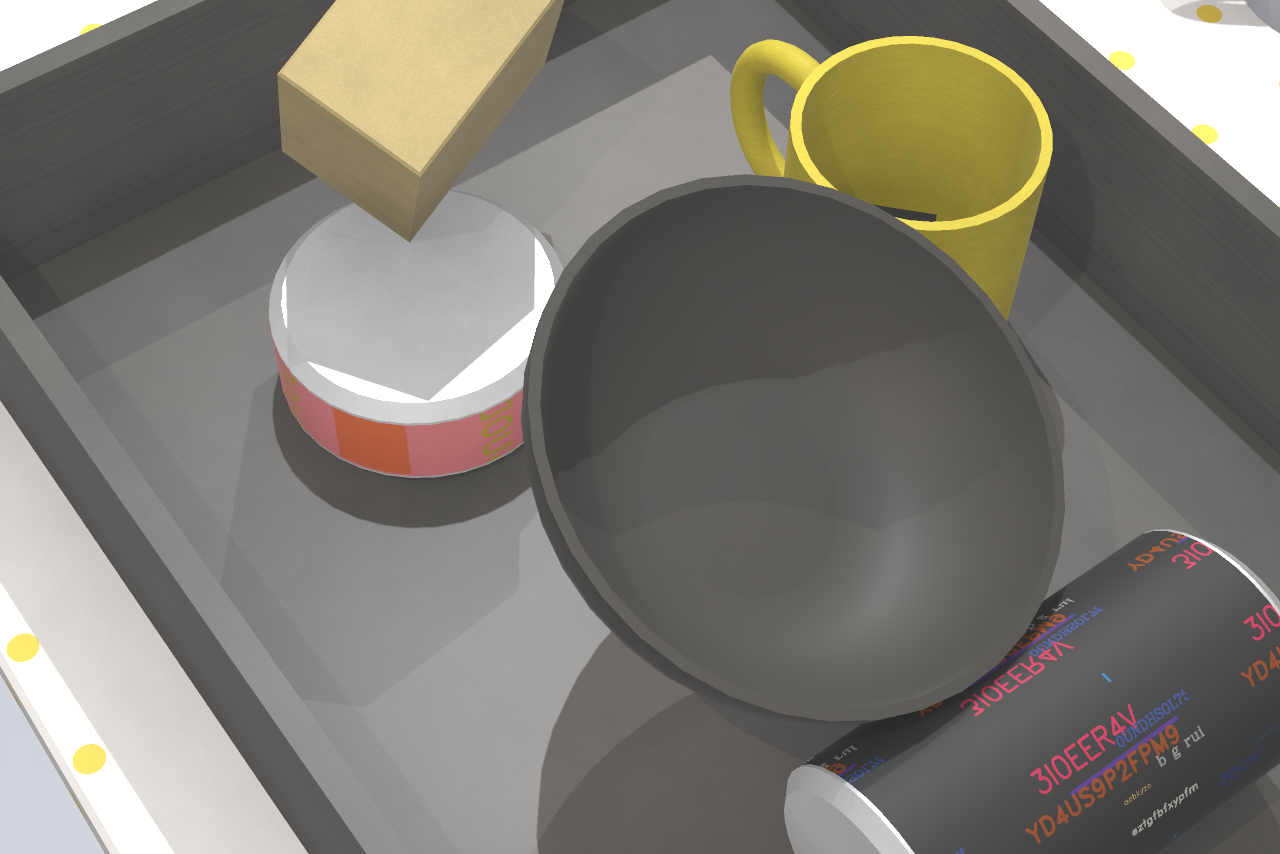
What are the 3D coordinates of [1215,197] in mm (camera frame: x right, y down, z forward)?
(158, -63, 581)

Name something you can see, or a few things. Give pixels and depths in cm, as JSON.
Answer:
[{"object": "can", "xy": [412, 334], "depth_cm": 58.8}]

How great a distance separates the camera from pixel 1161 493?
1.987 feet

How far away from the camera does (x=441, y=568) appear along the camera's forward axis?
58.6 cm

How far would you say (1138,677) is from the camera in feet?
1.63

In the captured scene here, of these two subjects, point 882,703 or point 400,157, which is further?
point 400,157

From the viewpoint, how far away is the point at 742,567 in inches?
20.88

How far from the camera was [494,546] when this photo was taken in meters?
0.59

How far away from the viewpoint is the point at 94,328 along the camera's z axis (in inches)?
24.84

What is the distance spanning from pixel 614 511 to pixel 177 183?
0.21m

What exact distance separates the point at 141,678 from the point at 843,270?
8.53 inches

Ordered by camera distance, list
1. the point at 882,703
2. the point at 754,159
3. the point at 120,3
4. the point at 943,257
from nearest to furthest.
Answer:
the point at 882,703 < the point at 943,257 < the point at 754,159 < the point at 120,3

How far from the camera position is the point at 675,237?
1.743ft

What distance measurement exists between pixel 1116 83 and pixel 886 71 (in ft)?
0.21

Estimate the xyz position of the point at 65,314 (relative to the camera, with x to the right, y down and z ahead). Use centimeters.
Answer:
(-17.2, -3.4, 63.4)

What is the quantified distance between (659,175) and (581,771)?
20.8 cm

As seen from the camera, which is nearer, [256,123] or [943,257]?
[943,257]

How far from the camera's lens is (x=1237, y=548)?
59.6 centimetres
